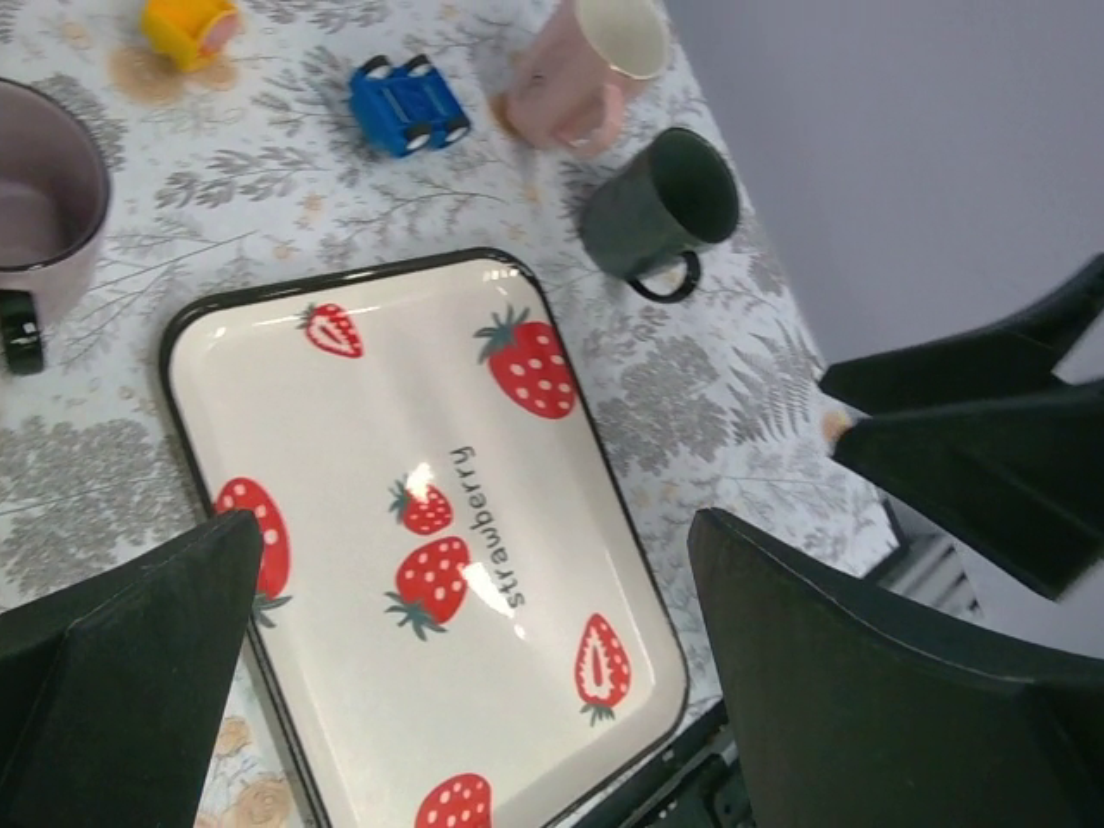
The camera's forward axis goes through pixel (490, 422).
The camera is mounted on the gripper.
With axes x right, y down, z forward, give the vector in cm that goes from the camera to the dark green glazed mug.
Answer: [11.7, -14.2, 50.8]
